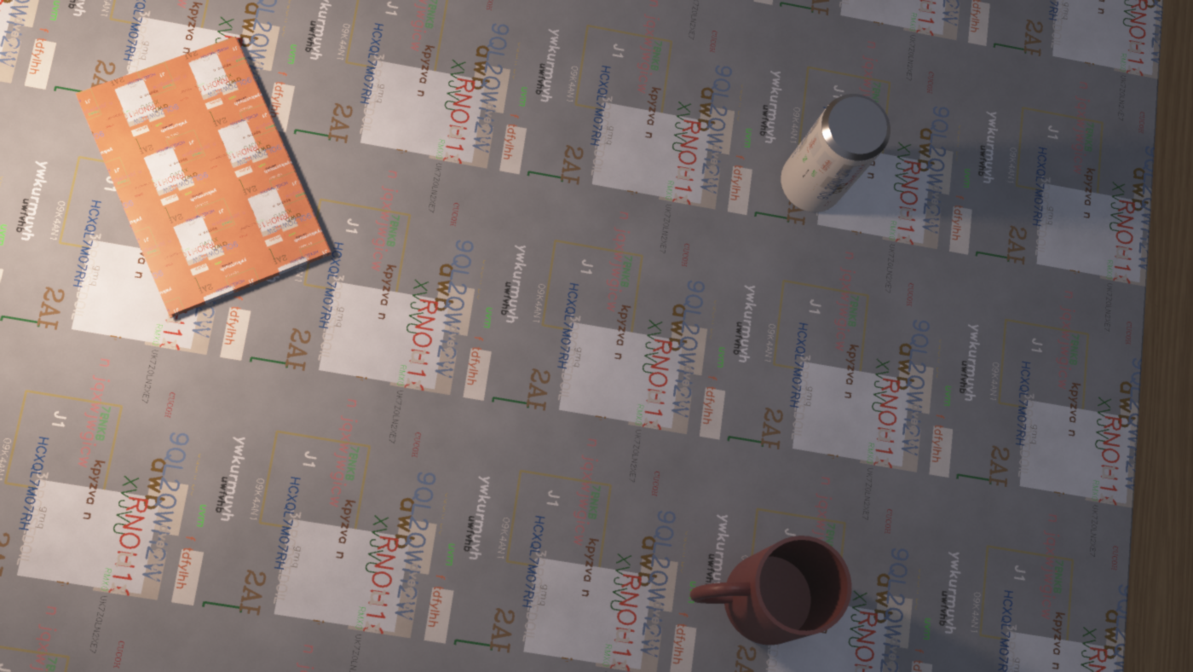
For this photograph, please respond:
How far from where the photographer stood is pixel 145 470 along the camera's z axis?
4.288 ft

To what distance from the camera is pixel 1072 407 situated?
1.42 meters

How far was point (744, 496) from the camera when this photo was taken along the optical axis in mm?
1367

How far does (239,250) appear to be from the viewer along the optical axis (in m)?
1.35

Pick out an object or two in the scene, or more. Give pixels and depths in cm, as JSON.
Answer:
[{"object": "book", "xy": [203, 176], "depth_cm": 135.7}]

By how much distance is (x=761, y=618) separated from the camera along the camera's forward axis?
1257 mm

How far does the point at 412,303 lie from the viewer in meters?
1.37

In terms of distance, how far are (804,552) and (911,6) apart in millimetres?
489

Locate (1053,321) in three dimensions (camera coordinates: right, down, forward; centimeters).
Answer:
(37.4, -1.2, 143.8)

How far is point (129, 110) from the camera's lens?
1361 mm

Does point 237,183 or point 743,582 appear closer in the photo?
point 743,582

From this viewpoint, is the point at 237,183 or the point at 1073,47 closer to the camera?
the point at 237,183

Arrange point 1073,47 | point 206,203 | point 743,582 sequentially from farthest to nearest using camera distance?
point 1073,47
point 206,203
point 743,582

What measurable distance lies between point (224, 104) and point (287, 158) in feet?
0.21

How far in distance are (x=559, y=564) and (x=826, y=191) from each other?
35.6cm

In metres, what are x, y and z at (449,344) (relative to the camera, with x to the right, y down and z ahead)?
(-0.114, 0.007, 1.362)

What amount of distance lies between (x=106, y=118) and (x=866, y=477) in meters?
0.65

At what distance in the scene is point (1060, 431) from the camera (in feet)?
4.65
